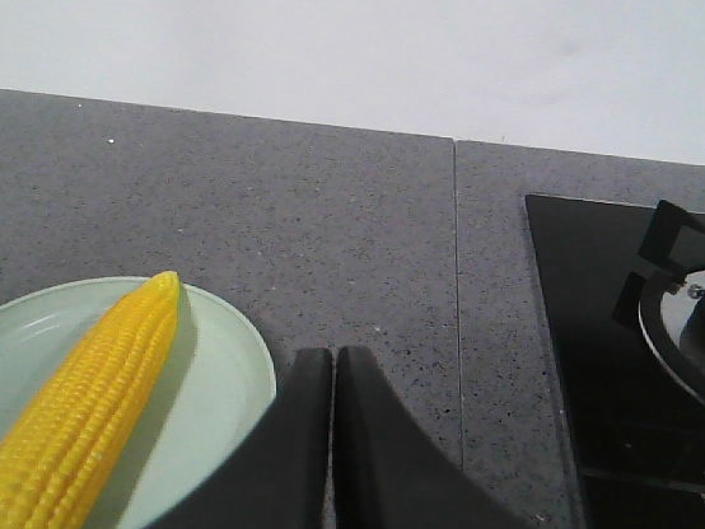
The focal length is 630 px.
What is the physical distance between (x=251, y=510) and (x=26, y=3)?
2.332 ft

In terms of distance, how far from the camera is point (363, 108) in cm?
64.9

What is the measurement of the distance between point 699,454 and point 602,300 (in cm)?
12.8

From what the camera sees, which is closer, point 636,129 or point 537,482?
point 537,482

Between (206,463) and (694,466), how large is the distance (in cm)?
25.9

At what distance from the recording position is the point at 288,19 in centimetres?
60.4

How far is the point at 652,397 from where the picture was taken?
389mm

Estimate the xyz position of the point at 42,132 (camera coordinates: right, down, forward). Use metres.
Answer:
(-0.305, -0.130, 0.613)

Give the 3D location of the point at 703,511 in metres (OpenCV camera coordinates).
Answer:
(0.176, 0.124, 0.331)

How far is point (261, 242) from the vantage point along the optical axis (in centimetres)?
49.1

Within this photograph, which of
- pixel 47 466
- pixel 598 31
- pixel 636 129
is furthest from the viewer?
pixel 636 129

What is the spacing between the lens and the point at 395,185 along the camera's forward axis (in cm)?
57.2

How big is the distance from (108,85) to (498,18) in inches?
16.10

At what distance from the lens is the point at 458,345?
1.361ft

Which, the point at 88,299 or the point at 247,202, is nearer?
the point at 88,299

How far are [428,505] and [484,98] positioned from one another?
0.601m

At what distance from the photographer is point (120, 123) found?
63.6 centimetres

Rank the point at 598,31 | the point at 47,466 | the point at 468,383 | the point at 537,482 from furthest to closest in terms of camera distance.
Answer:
1. the point at 598,31
2. the point at 468,383
3. the point at 537,482
4. the point at 47,466

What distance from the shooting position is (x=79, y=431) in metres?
0.288

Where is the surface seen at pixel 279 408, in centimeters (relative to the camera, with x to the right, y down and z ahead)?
(-1.1, 2.1, 9.3)

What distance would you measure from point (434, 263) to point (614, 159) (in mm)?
271

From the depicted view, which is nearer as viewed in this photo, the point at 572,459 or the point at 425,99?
the point at 572,459

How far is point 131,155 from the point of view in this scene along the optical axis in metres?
0.588
